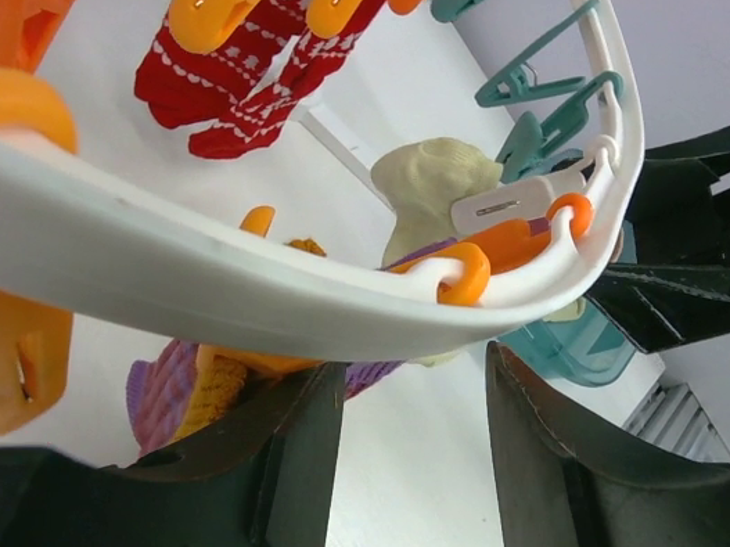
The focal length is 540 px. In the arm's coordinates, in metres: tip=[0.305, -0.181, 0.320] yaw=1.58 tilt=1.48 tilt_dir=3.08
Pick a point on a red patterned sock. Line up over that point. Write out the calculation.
Red patterned sock: pixel (252, 123)
Going straight down, the gripper lands at: (162, 521)
Gap right in the picture ≈ -0.023 m (as if seen from straight overhead; perspective puts the point's pixel right of the landing spot)
Gap up in the picture ≈ 0.273 m
Picture right, in the arm's axes = (cos(yaw), sin(yaw)) = (cos(1.58), sin(1.58)) = (-0.009, 1.000)
Picture up, in the arm's axes = (-sin(yaw), cos(yaw)) = (-1.000, -0.009)
Move = gap right · picture right + gap up · picture up = -0.023 · (-0.009, 1.000) + 0.273 · (-1.000, -0.009) = (-0.273, -0.025) m
Target = tip + move = (0.305, -0.181) + (-0.273, -0.025) = (0.032, -0.206) m
Length of the move = √((-0.273)² + (-0.025)²) = 0.274 m
Lined up before the move (within 0.02 m)? 0.274 ≥ 0.02, so no
